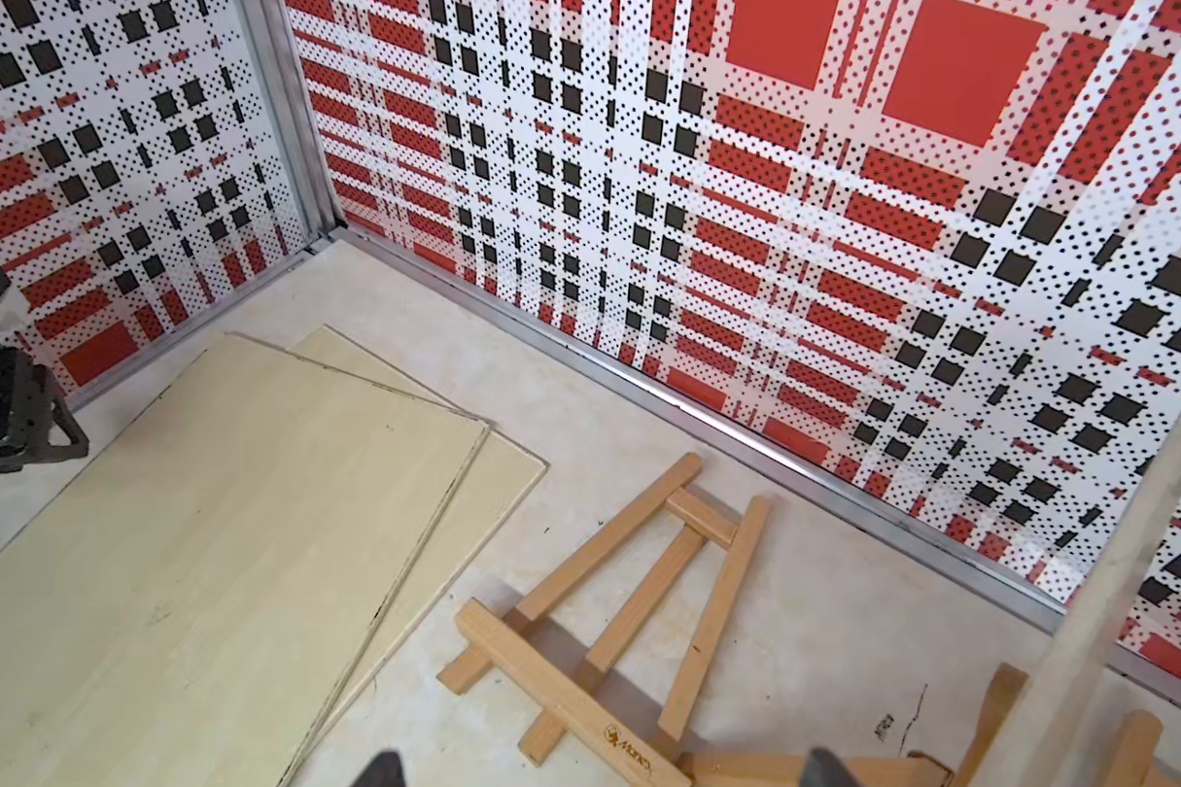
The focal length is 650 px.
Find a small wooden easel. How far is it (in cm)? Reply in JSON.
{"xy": [641, 762], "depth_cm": 41.5}
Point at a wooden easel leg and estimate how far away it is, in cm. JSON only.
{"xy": [466, 668], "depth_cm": 48.2}
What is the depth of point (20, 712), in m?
0.447
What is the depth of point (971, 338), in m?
0.502
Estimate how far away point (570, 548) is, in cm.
56.2
